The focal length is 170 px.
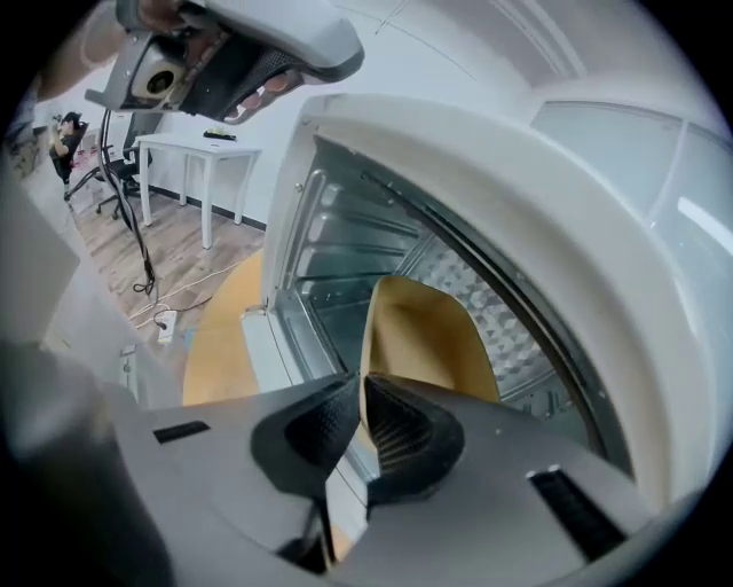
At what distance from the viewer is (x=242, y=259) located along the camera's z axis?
1156 millimetres

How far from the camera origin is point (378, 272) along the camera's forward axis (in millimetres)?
288

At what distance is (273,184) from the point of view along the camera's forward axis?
4.179 feet

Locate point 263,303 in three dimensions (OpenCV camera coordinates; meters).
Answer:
(-0.136, 0.018, 0.207)

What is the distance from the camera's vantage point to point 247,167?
1.125 m

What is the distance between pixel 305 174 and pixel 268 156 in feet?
5.378

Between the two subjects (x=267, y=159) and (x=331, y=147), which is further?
(x=267, y=159)

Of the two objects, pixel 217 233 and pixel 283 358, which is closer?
pixel 283 358

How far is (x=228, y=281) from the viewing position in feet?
0.777

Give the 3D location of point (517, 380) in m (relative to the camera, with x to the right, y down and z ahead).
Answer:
(0.237, 0.143, 0.204)

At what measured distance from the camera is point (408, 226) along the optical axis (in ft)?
0.764

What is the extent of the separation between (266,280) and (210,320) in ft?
0.361

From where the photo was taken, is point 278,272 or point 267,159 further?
point 267,159

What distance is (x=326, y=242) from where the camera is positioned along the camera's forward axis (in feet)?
0.580

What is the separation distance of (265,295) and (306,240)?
9.5 cm

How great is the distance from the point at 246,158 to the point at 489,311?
1.876 metres

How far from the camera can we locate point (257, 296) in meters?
0.247
